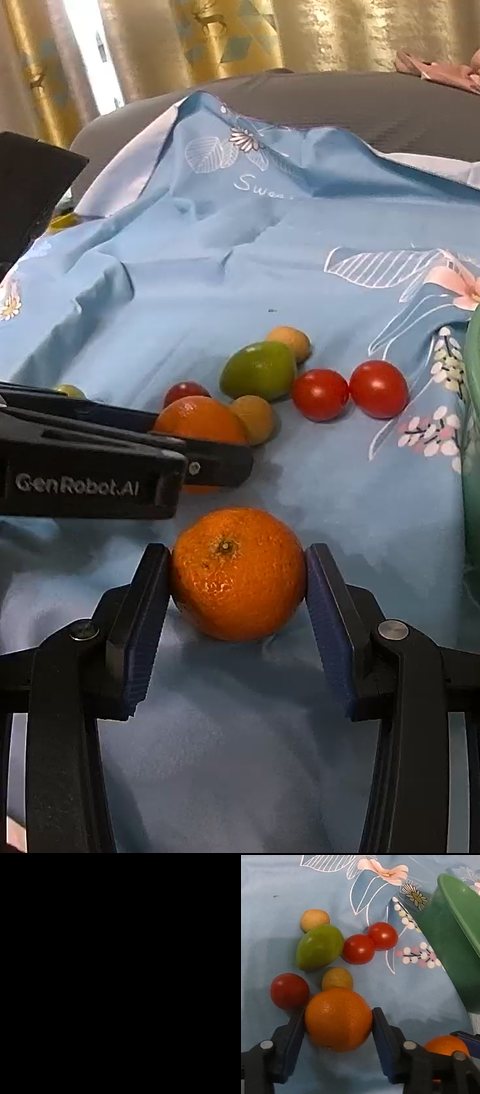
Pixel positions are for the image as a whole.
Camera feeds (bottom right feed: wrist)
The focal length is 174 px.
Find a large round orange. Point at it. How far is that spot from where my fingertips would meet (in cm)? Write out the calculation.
Where the fingertips would meet: pixel (340, 1013), depth ~ 13.1 cm
Large round orange: pixel (338, 1019), depth ~ 9.6 cm
Ahead = object depth - fingertip depth = 9.6 - 13.1 = -3.5 cm
Right of the fingertips ~ -0.1 cm
Down from the fingertips ~ -0.5 cm
Distance = sqrt(ahead**2 + right**2 + down**2) = sqrt((-3.5)**2 + (-0.1)**2 + (-0.5)**2) = 3.5 cm
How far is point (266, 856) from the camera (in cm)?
16.7
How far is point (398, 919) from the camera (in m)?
0.18
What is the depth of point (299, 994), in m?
0.12
